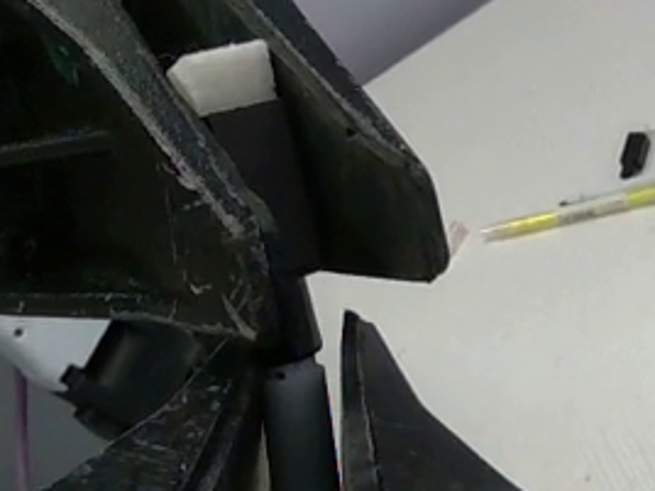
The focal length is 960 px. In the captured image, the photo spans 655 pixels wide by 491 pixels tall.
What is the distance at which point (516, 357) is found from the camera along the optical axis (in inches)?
23.52

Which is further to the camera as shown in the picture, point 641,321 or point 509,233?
point 509,233

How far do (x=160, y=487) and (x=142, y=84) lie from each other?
0.165 ft

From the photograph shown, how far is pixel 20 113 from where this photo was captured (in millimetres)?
157

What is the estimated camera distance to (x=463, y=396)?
60.2cm

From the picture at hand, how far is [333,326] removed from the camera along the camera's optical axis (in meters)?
0.694

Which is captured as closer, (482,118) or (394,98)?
(482,118)

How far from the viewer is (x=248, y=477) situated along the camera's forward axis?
10.6 cm

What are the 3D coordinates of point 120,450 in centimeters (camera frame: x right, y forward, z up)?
(-2.0, 9.4, -2.0)

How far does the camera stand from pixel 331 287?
28.20 inches

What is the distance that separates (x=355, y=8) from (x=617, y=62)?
24.4cm

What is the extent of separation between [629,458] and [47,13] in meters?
0.473

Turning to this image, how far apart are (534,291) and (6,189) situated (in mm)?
498

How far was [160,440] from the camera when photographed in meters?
0.097

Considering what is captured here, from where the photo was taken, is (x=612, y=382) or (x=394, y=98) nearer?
(x=612, y=382)

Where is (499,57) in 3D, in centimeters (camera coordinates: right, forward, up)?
(13.7, 75.8, 15.0)

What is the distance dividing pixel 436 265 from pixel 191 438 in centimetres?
3.3

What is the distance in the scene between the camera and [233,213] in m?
0.102

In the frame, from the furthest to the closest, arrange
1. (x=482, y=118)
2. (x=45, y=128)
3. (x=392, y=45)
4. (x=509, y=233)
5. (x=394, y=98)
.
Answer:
1. (x=392, y=45)
2. (x=394, y=98)
3. (x=482, y=118)
4. (x=509, y=233)
5. (x=45, y=128)

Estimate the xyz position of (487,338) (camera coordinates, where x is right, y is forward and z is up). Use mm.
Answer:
(103, 616, -59)

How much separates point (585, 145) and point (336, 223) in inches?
22.69

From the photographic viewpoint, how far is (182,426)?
10.1 centimetres

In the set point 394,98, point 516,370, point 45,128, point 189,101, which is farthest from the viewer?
point 394,98
